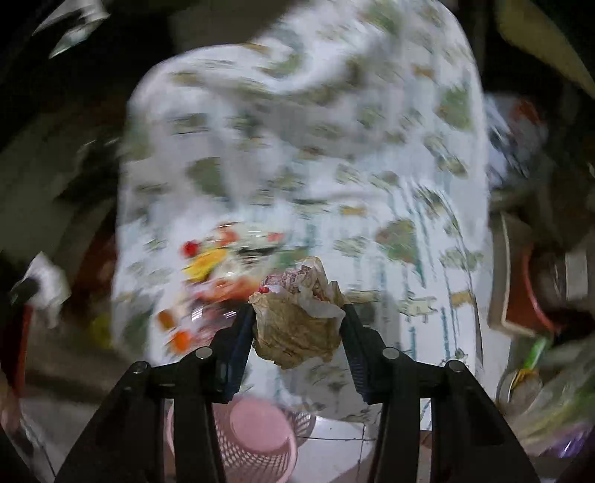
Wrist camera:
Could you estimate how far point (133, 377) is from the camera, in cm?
Looks like 5.6 cm.
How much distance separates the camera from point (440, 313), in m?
Roughly 0.240 m.
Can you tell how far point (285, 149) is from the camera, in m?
Depth: 0.297 m.
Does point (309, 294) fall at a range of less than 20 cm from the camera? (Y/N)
Y.
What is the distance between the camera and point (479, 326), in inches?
Maybe 8.7 in.
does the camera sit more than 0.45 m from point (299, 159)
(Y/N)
N.
